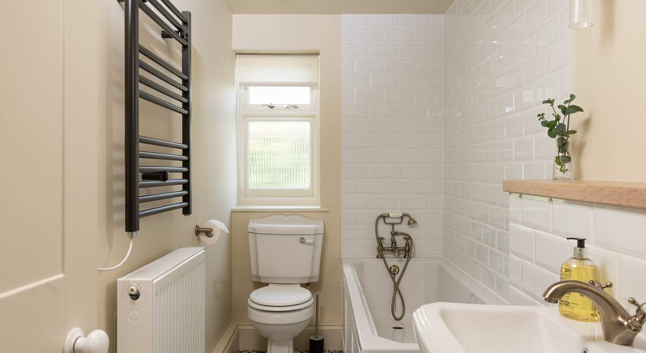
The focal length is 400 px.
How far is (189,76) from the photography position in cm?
186

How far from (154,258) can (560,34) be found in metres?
1.76

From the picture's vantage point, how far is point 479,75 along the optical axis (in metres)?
2.26

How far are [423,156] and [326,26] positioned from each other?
1207 mm

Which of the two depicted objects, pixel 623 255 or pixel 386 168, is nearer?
pixel 623 255

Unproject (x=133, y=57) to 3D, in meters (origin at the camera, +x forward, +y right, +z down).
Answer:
(1.30, -0.61, -0.38)

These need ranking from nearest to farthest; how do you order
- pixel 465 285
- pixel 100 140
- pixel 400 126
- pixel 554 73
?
pixel 100 140 < pixel 554 73 < pixel 465 285 < pixel 400 126

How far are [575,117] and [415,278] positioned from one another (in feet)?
5.94

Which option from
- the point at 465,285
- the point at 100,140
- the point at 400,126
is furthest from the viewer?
the point at 400,126

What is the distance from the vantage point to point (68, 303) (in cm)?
76

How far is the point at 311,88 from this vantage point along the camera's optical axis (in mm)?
3182

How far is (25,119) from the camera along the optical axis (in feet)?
2.13

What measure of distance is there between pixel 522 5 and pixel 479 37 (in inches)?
19.6

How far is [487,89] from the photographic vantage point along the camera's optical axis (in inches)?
83.7

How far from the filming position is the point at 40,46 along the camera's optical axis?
2.22 feet

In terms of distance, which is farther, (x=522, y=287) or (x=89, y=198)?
(x=522, y=287)

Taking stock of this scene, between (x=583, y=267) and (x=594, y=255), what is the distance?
2.3 inches

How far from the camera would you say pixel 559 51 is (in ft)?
4.80

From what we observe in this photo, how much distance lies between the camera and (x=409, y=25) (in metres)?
2.98

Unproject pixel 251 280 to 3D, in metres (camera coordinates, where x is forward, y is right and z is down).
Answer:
(3.05, -0.54, 0.78)

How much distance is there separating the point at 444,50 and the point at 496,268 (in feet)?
5.43

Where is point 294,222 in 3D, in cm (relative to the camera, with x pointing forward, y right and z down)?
(298, -21, 34)

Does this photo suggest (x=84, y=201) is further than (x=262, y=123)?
No
